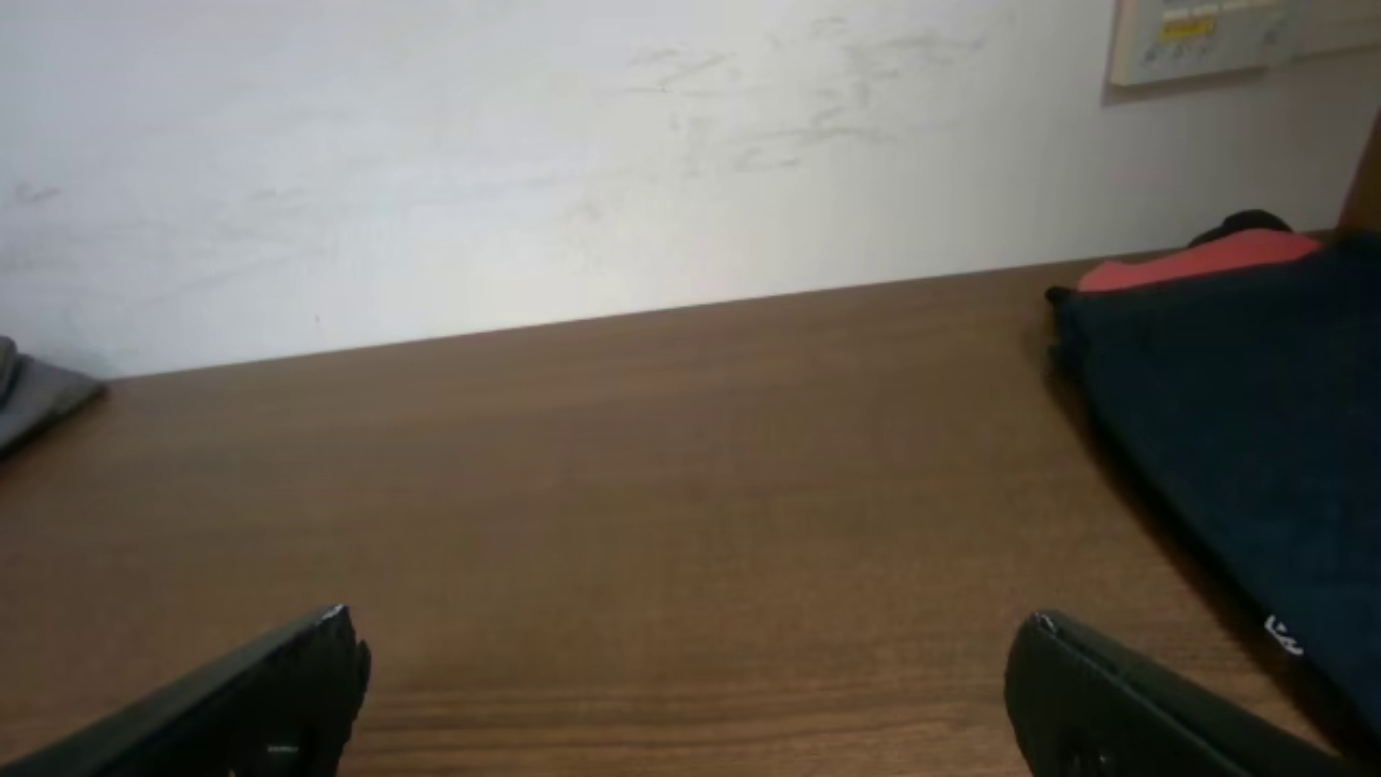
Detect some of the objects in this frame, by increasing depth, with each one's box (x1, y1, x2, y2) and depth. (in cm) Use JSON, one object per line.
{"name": "dark navy cloth", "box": [1053, 235, 1381, 734], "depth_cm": 35.9}
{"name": "red cloth", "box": [1079, 229, 1321, 291], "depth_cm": 48.4}

